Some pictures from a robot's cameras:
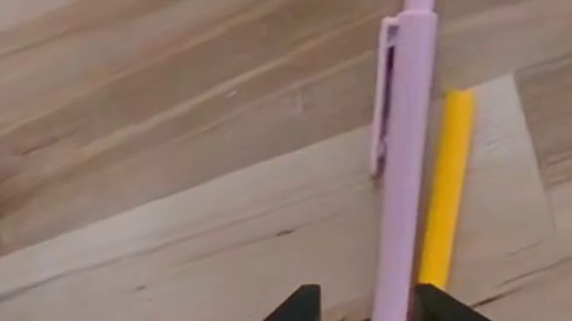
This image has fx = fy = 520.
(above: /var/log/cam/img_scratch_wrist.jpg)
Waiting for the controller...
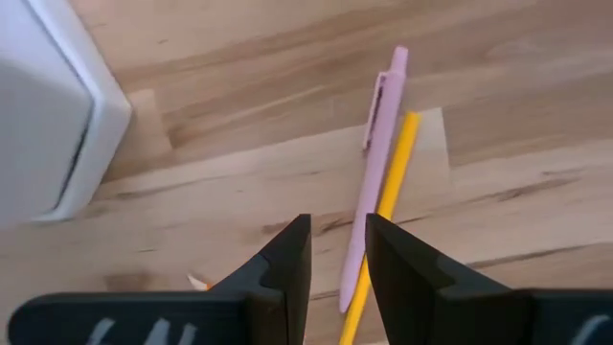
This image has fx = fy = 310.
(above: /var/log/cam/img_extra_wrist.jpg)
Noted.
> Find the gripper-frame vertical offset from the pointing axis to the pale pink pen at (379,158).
Up: 0.7 centimetres
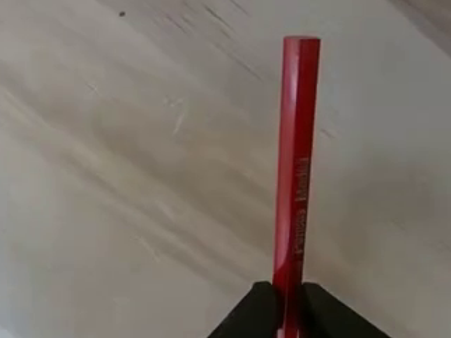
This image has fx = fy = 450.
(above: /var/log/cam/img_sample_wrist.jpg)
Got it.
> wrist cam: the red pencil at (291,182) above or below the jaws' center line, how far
Up: 3.2 centimetres
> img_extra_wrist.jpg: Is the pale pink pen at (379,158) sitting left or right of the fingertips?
Right
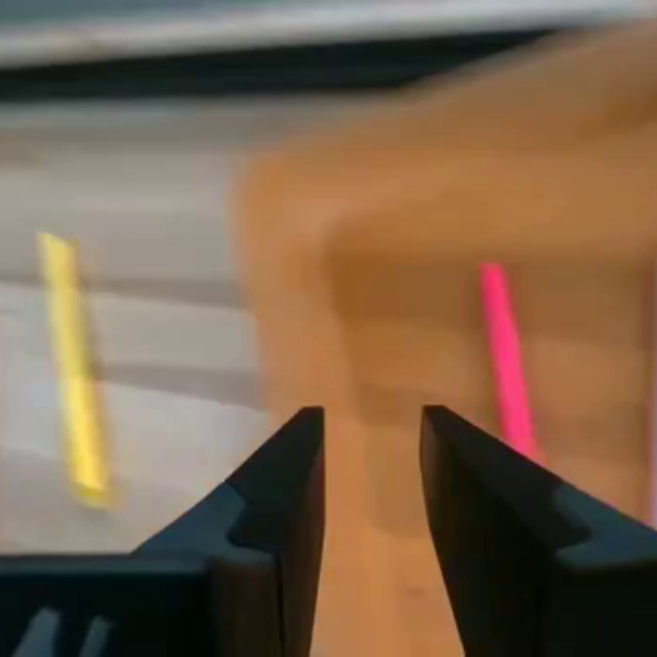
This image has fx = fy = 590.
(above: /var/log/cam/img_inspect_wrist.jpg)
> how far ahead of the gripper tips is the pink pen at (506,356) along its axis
About 11.8 centimetres
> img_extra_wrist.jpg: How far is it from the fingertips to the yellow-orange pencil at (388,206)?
About 6.2 centimetres
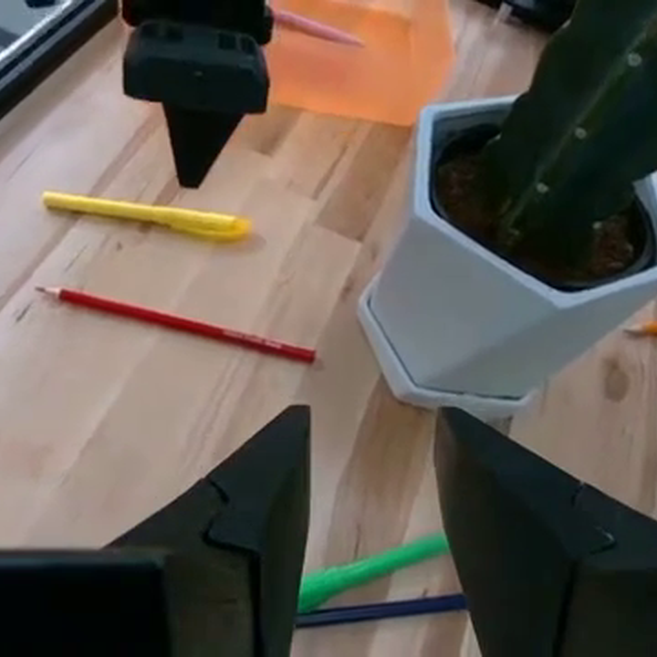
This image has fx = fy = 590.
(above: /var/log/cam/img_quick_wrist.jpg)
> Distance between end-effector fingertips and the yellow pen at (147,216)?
About 33.1 centimetres
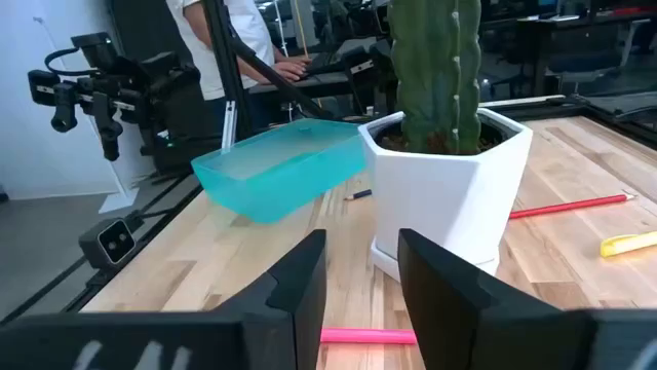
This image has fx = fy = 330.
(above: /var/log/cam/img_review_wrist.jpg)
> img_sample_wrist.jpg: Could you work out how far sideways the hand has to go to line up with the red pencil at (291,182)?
Left: 0.2 centimetres
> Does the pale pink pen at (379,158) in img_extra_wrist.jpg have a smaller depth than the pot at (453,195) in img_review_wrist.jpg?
Yes
